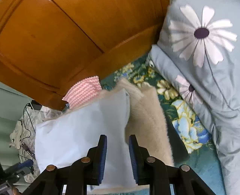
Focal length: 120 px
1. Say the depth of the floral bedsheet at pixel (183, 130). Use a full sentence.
The floral bedsheet at pixel (183, 130) lies at roughly 34.0 cm from the camera.
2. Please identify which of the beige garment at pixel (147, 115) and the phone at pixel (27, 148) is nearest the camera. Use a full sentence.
Between the phone at pixel (27, 148) and the beige garment at pixel (147, 115), the nearer to the camera turns out to be the beige garment.
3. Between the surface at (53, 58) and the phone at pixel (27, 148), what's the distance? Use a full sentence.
Between the surface at (53, 58) and the phone at pixel (27, 148), the distance is 43.6 cm.
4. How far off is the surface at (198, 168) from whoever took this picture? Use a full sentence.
The image puts the surface at (198, 168) at a depth of 26.3 cm.
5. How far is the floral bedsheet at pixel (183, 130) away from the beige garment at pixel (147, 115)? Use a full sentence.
The distance from the floral bedsheet at pixel (183, 130) to the beige garment at pixel (147, 115) is 25.5 cm.
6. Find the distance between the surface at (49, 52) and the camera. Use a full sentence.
Measured from the camera, the surface at (49, 52) is 31.3 cm away.
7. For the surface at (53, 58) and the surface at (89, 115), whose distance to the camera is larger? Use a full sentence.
Depth comparison of the surface at (53, 58) and the surface at (89, 115): the farther is the surface at (53, 58).
